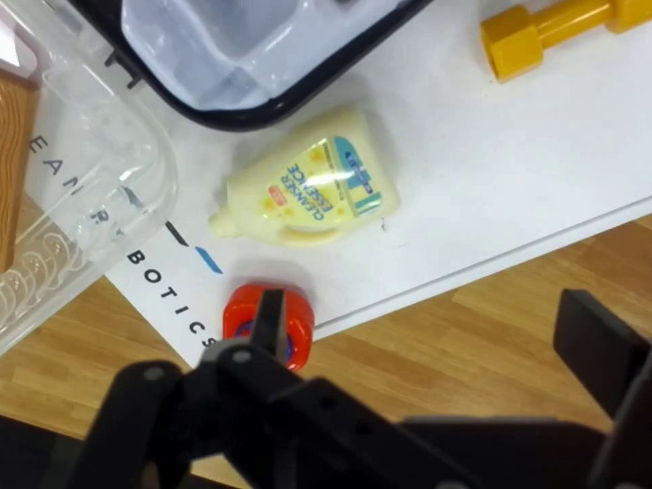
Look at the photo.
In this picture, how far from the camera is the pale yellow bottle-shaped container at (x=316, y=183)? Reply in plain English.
The distance from the camera to the pale yellow bottle-shaped container at (x=316, y=183) is 23.5 cm.
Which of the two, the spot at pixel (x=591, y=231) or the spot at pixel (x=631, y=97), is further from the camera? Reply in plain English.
Checking the spot at pixel (x=591, y=231) against the spot at pixel (x=631, y=97), the farther from the camera turns out to be the spot at pixel (x=591, y=231).
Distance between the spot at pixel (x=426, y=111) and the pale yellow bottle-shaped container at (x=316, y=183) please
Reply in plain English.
The 3D distance between the spot at pixel (x=426, y=111) and the pale yellow bottle-shaped container at (x=316, y=183) comes to 6.6 cm.
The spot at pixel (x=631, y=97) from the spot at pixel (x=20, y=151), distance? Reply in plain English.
A string stretched from the spot at pixel (x=631, y=97) to the spot at pixel (x=20, y=151) would measure 29.2 cm.
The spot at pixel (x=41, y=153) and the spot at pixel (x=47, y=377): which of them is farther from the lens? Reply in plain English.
Seen from the camera, of the spot at pixel (x=41, y=153) and the spot at pixel (x=47, y=377) the further one is the spot at pixel (x=47, y=377).
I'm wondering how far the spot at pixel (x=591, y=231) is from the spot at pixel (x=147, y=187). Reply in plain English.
Taking depth into account, the spot at pixel (x=147, y=187) and the spot at pixel (x=591, y=231) are 24.2 cm apart.
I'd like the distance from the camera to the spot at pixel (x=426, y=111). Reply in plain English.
The camera sees the spot at pixel (x=426, y=111) at a depth of 24.5 cm.
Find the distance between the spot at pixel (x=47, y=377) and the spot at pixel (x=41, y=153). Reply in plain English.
distance from the spot at pixel (x=47, y=377) to the spot at pixel (x=41, y=153) is roughly 35.1 cm
